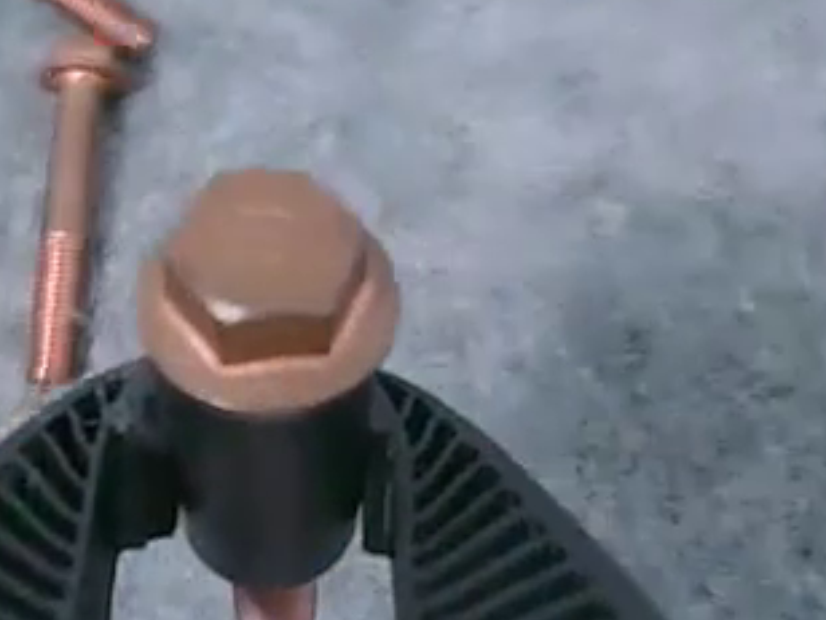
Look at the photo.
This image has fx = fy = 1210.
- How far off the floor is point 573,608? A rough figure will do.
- 14 cm
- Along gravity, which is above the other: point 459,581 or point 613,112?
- Point 459,581
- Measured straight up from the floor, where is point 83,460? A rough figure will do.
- 13 cm
